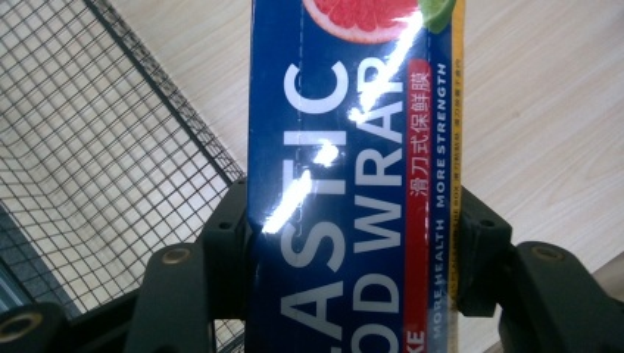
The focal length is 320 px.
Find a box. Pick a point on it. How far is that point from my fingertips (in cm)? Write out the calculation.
Where the fingertips would meet: pixel (339, 197), depth ≈ 11.4 cm
Box: pixel (358, 61), depth ≈ 7.4 cm
Ahead = object depth − fingertip depth = 7.4 − 11.4 = -4.0 cm
Right of the fingertips ≈ 0.1 cm
Down from the fingertips ≈ -3.4 cm
Distance = √(ahead² + right² + down²) = √((-4.0)² + 0.1² + (-3.4)²) = 5.3 cm
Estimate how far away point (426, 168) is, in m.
0.074
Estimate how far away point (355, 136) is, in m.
0.074
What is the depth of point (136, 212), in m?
0.272
